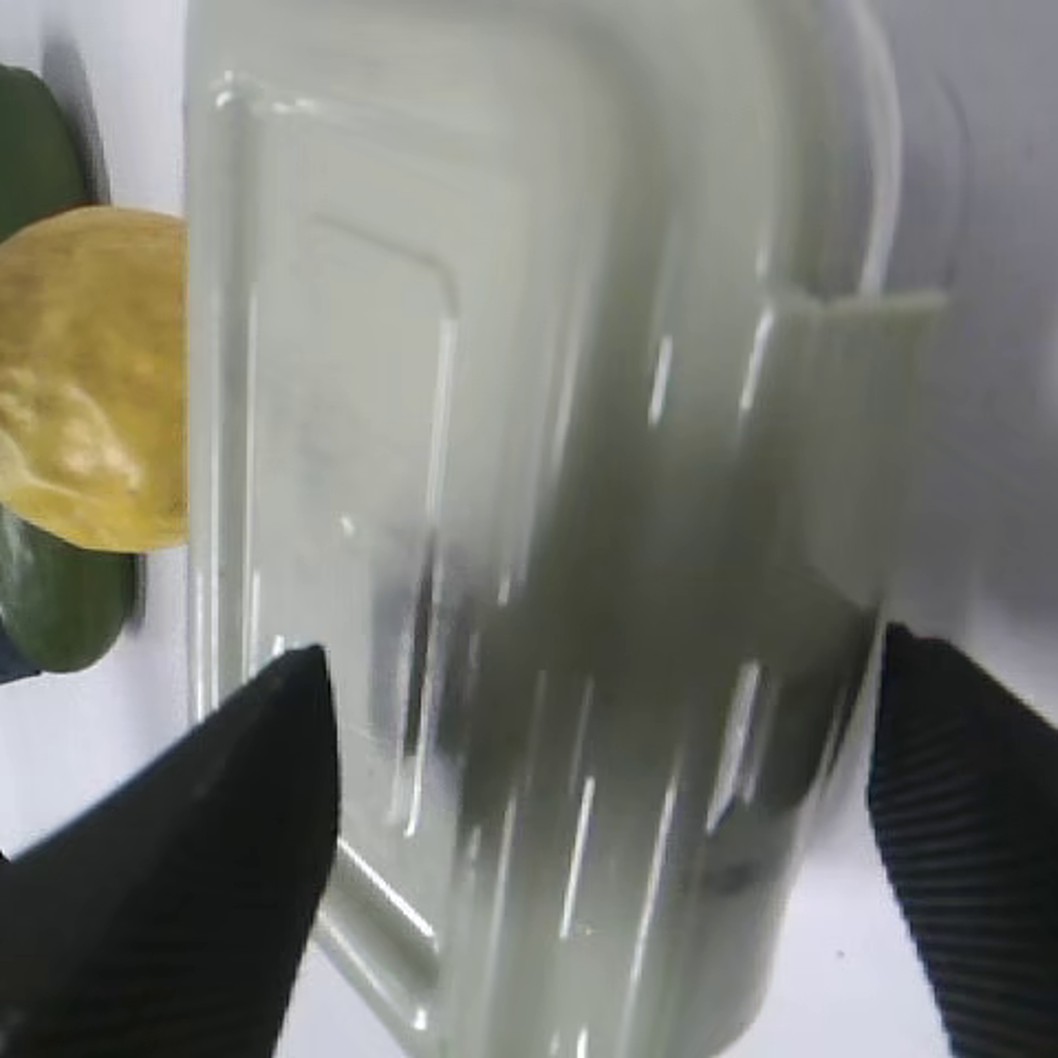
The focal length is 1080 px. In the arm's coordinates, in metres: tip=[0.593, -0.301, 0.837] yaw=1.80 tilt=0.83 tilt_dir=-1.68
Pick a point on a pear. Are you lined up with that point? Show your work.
Pear: pixel (89, 386)
Spot straight below the gripper: (607, 716)
Gap right in the image ~ -0.142 m
Gap up in the image ~ 0.029 m
Image right, in the arm's axes = (cos(yaw), sin(yaw)) = (cos(1.80), sin(1.80)) = (-0.227, 0.974)
Image up, in the arm's axes = (-sin(yaw), cos(yaw)) = (-0.974, -0.227)
Move = gap right * image right + gap up * image up = -0.142 * (-0.227, 0.974) + 0.029 * (-0.974, -0.227) = (0.004, -0.145) m
New position = tip + move = (0.593, -0.301) + (0.004, -0.145) = (0.597, -0.446) m
Distance to move = sqrt(0.004**2 + (-0.145)**2) = 0.145 m
Lined up (within 0.02 m)? 0.145 >= 0.02, so no
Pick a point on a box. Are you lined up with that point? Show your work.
Box: pixel (503, 486)
Spot straight below the gripper: (607, 716)
Gap right in the image ~ 0.000 m
Gap up in the image ~ 0.029 m
Image right, in the arm's axes = (cos(yaw), sin(yaw)) = (cos(1.80), sin(1.80)) = (-0.227, 0.974)
Image up, in the arm's axes = (-sin(yaw), cos(yaw)) = (-0.974, -0.227)
Move = gap right * image right + gap up * image up = 0.000 * (-0.227, 0.974) + 0.029 * (-0.974, -0.227) = (-0.028, -0.007) m
New position = tip + move = (0.593, -0.301) + (-0.028, -0.007) = (0.565, -0.308) m
Distance to move = sqrt((-0.028)**2 + (-0.007)**2) = 0.029 m
Lined up (within 0.02 m)? 0.029 >= 0.02, so no
